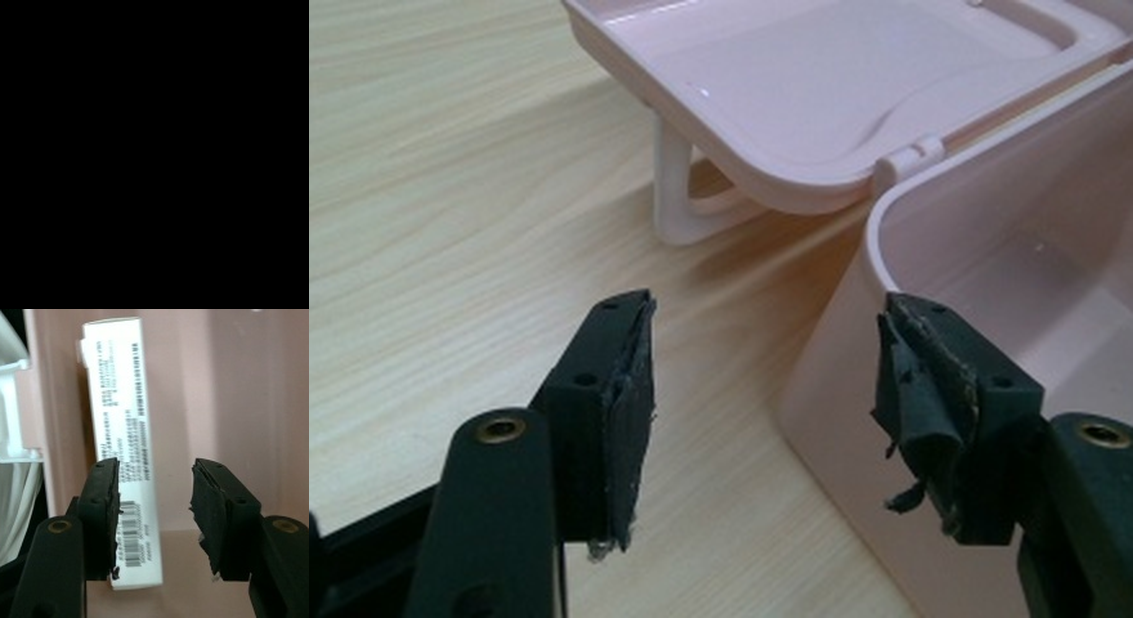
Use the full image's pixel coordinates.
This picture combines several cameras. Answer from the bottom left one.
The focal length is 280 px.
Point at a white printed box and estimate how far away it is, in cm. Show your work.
Position in the image: (121, 430)
Opposite edges: (96, 455), (151, 451)
Apparent size = √((151 - 96)² + (455 - 451)²) = 55 px
True size ≈ 2.8 cm
Distance from the camera = focal length × true size / apparent size = 280 × 2.8 / 55 = 14.3 cm
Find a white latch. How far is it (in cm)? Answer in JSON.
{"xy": [9, 411], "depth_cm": 13.7}
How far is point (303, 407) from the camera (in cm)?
20.7
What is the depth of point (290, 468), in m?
0.229
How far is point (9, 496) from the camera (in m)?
0.288
